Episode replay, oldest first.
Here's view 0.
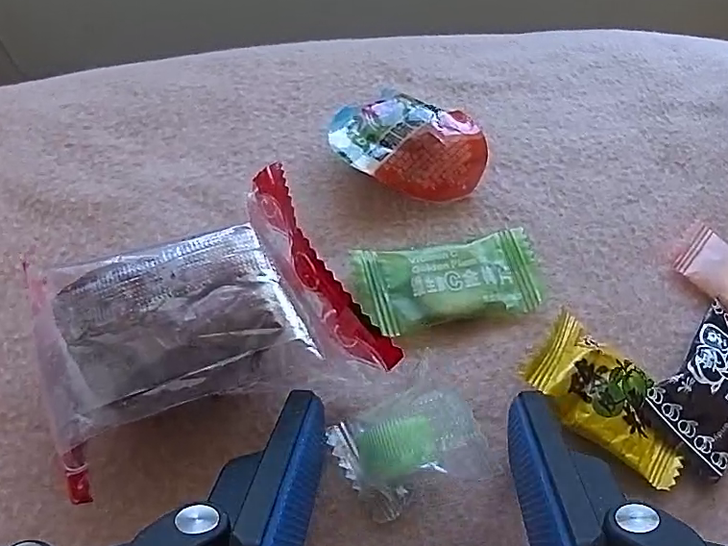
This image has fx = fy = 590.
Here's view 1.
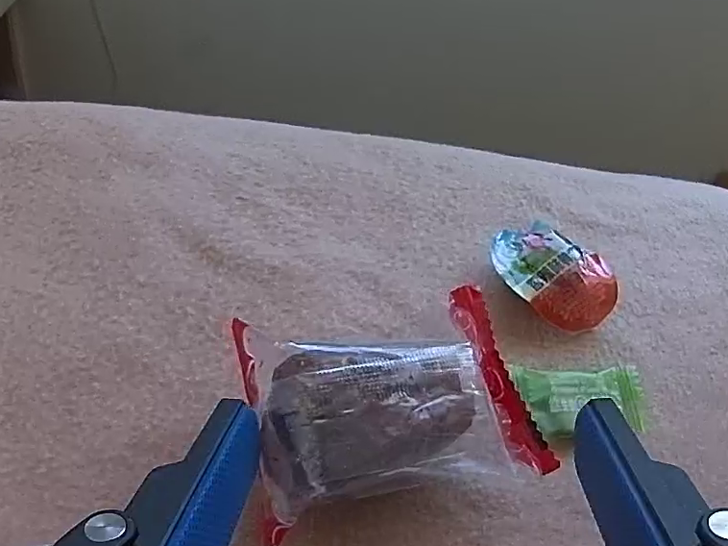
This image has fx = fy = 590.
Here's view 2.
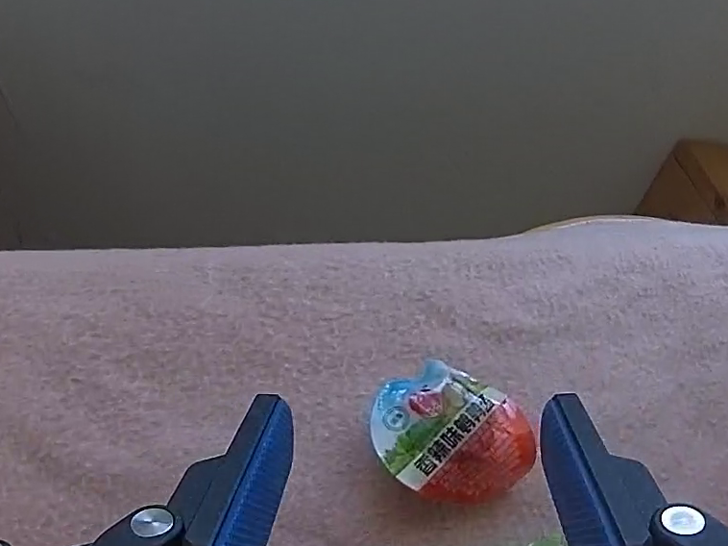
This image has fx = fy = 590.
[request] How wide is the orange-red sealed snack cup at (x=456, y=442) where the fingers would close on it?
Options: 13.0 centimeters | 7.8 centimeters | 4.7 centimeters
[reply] 4.7 centimeters
